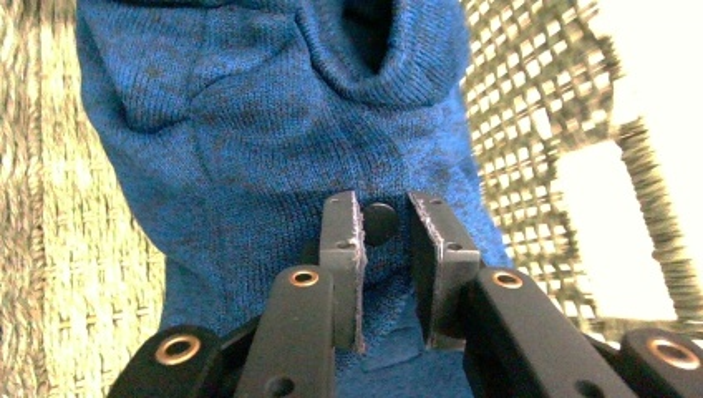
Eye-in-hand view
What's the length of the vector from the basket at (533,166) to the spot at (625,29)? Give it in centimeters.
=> 7.8
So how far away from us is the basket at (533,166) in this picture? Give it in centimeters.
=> 20.6
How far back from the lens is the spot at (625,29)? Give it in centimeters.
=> 15.1
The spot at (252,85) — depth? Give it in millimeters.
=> 92
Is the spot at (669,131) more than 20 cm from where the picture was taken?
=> no
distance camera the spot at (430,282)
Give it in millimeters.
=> 79
